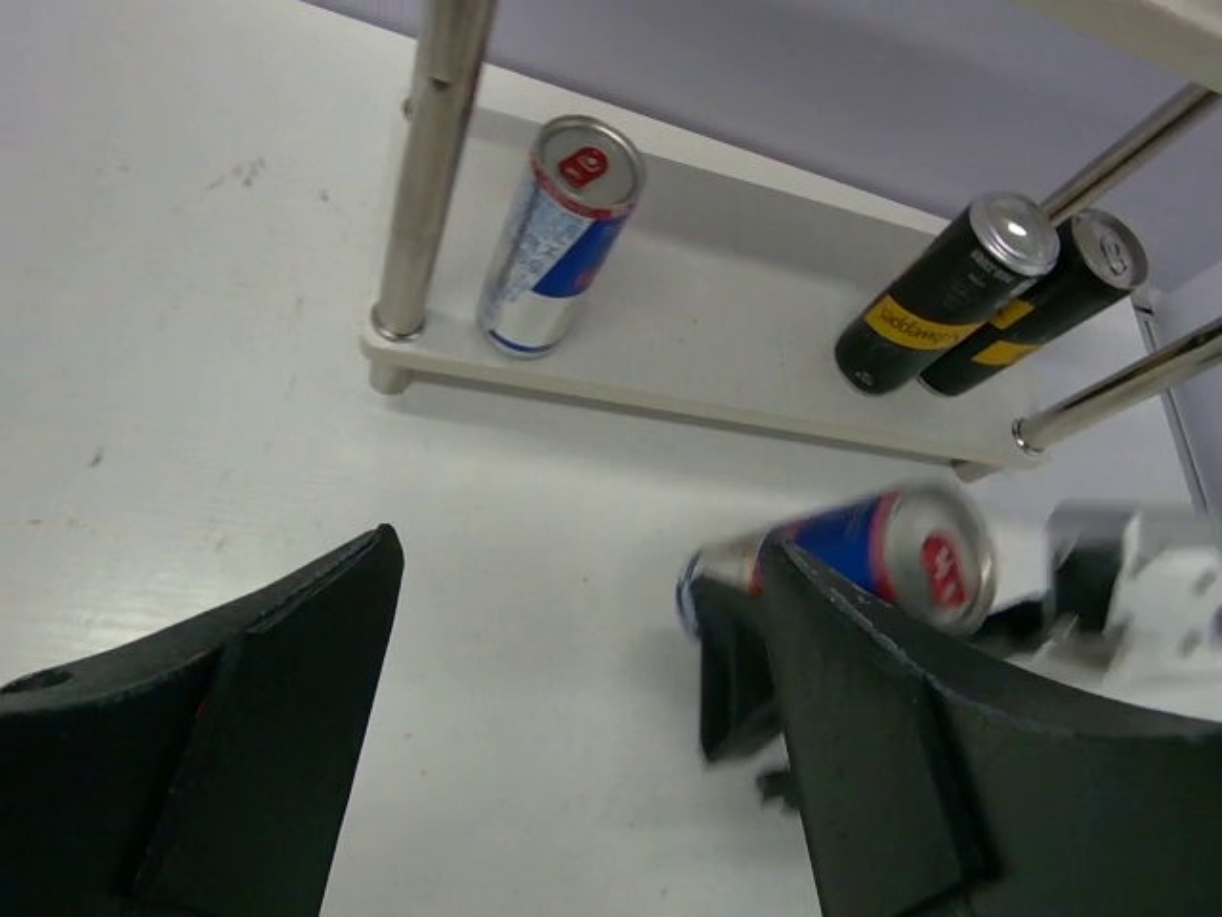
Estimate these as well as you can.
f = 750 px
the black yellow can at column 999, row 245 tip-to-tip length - 14.9 cm.
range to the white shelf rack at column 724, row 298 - 50.7 cm.
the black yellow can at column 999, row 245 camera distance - 39.4 cm.
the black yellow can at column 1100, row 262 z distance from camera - 42.0 cm.
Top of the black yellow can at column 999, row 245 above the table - 21.2 cm.
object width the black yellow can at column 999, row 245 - 5.2 cm.
